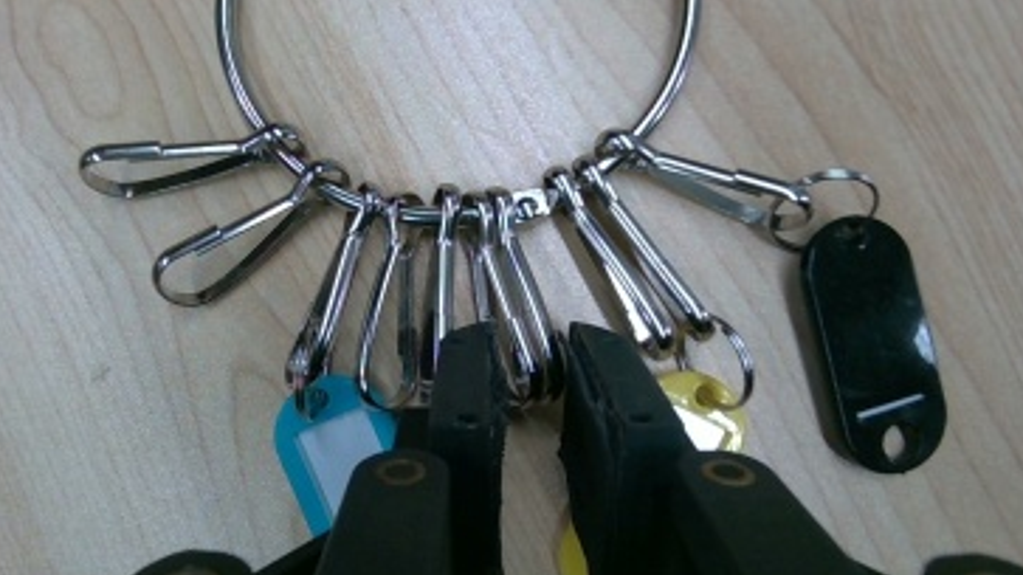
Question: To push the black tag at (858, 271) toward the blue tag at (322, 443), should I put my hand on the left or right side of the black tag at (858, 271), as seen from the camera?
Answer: right

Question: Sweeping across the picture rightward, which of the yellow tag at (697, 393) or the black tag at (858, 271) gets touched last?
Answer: the black tag

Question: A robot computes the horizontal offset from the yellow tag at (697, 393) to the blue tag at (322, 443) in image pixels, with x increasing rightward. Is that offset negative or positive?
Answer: negative

